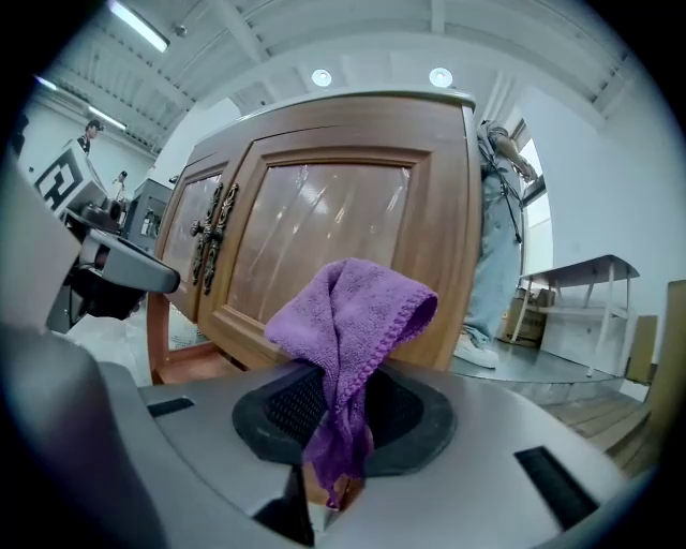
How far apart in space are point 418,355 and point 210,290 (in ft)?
0.768

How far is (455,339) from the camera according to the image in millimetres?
100

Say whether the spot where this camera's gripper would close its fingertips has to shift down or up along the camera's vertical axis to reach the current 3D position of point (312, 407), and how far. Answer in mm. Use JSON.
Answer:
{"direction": "down", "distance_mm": 25}

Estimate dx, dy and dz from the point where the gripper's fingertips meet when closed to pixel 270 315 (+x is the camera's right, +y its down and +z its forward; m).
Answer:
(-0.066, -0.015, 0.040)

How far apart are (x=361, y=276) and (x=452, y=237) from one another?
7.6 cm

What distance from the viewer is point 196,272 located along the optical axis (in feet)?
0.557

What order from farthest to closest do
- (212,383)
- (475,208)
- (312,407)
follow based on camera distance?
(475,208) → (312,407) → (212,383)

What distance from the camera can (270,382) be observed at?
6.3 cm

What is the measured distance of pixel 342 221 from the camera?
0.452 ft

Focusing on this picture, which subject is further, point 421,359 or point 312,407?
point 421,359

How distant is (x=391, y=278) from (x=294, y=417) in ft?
0.310

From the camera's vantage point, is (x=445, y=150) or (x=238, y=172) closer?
(x=445, y=150)

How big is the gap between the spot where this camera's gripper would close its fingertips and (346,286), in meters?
0.047

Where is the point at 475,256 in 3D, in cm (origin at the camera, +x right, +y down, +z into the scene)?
(9.6, -1.5, 10.1)

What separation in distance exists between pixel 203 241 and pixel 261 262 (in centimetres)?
10.7

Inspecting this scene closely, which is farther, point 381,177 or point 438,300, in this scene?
point 381,177

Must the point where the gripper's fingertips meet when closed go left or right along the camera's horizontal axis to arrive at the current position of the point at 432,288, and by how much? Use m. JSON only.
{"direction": "right", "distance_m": 0.069}

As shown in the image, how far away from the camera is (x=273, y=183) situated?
0.164 meters

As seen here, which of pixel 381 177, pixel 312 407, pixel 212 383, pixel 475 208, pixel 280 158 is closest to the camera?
pixel 212 383

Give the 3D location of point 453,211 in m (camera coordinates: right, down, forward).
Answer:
(0.084, -0.051, 0.108)

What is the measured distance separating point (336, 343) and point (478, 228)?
0.436 feet

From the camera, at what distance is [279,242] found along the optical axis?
15.3cm

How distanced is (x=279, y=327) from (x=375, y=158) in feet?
0.548

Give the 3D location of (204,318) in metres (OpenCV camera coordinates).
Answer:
(-0.184, 0.055, 0.167)

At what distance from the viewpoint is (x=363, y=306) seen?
0.097 metres

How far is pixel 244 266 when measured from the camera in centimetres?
16.2

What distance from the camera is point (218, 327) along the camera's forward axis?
0.158 metres
